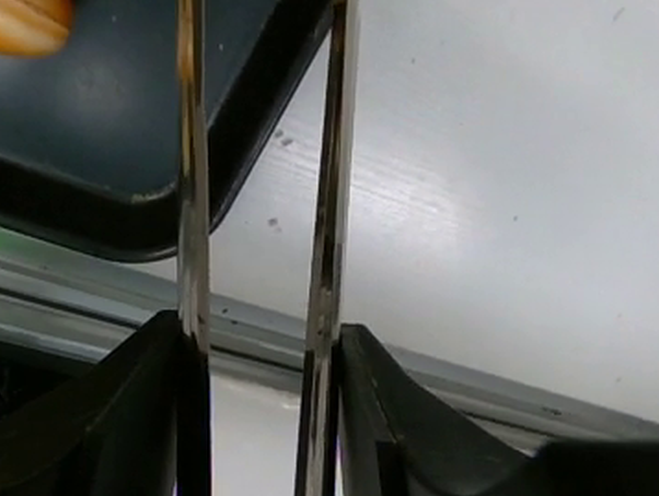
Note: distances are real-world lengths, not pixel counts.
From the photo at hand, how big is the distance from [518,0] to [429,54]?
39 mm

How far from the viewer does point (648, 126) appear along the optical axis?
1.079 ft

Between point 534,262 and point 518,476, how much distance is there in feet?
1.09

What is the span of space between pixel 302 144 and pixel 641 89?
0.486 ft

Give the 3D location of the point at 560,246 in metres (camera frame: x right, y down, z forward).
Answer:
(0.113, -0.001, 0.360)

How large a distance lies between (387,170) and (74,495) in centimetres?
25.1

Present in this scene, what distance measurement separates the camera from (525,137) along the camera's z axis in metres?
0.32

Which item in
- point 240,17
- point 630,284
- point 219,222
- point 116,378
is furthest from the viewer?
point 630,284

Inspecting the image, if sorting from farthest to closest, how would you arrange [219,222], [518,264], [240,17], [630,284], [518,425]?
[518,425] > [630,284] > [518,264] > [219,222] > [240,17]

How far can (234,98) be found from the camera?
0.900 ft

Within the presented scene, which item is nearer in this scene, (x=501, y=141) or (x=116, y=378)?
(x=116, y=378)

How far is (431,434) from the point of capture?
8.6 centimetres

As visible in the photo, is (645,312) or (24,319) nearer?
(24,319)

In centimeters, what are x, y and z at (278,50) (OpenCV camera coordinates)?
(-1.8, -7.1, 26.0)

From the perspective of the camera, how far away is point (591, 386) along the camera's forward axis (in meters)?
0.43

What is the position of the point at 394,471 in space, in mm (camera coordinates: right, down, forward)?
(7, 23, 75)

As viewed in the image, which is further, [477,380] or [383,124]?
[477,380]

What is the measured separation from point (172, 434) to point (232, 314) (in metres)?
0.21

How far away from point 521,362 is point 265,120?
219 millimetres

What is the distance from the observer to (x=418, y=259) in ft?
1.13

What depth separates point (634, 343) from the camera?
0.41 metres

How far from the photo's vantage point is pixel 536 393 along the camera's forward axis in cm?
42.2

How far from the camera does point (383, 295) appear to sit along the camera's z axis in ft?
1.16
